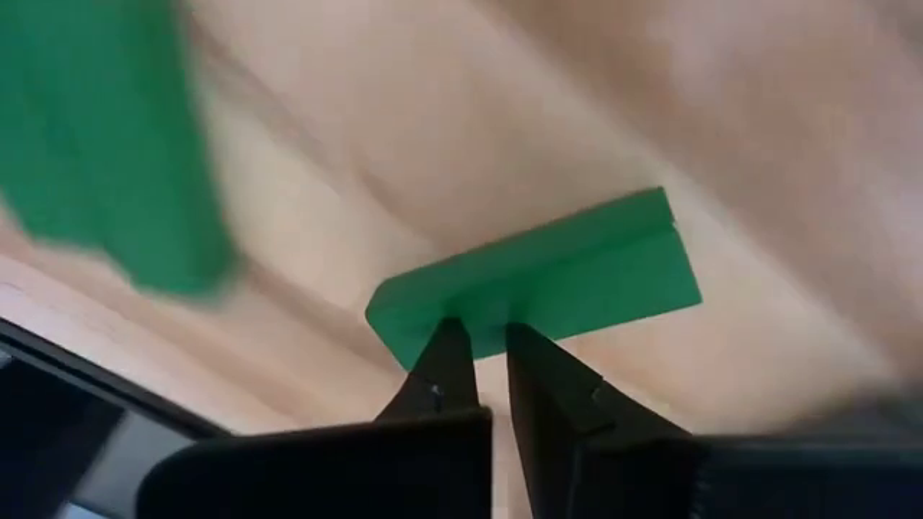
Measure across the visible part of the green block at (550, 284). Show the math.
Real size ≈ 6.9 cm
Endpoints: (381, 339), (682, 243)
Apparent size = √((682 - 381)² + (339 - 243)²) = 316 px
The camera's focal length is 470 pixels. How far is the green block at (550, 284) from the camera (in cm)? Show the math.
Depth = focal length × real size / apparent size = 470 × 6.9 / 316 = 10.3 cm
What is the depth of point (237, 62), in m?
0.088
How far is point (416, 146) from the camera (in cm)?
9.4
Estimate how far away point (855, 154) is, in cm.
8.4
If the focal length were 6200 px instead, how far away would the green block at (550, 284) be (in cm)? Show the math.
Depth = focal length × real size / apparent size = 6200 × 6.9 / 316 = 135.4 cm
